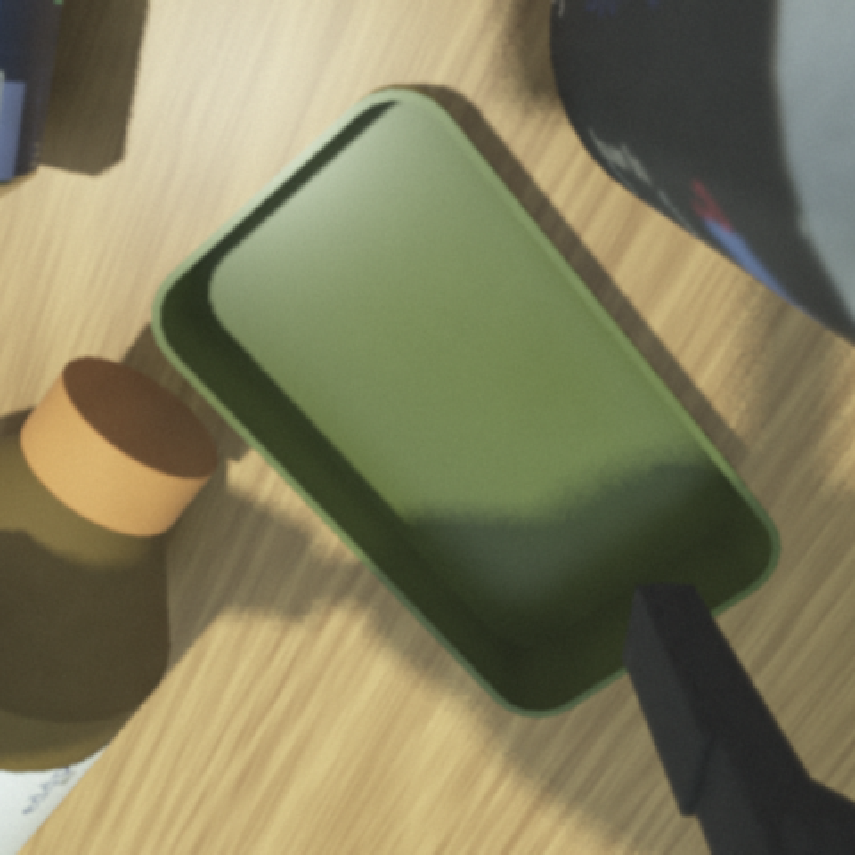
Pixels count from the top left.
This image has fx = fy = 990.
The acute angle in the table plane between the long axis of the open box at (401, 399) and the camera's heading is 39 degrees.
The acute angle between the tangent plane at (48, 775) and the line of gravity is 41 degrees.
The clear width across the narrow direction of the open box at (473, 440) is 5.8 centimetres.
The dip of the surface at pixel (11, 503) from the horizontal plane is 45 degrees.
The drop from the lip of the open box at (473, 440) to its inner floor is 2.3 centimetres.
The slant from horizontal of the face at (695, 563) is 90 degrees.
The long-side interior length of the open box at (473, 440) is 10.8 centimetres.
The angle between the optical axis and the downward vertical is 21 degrees.
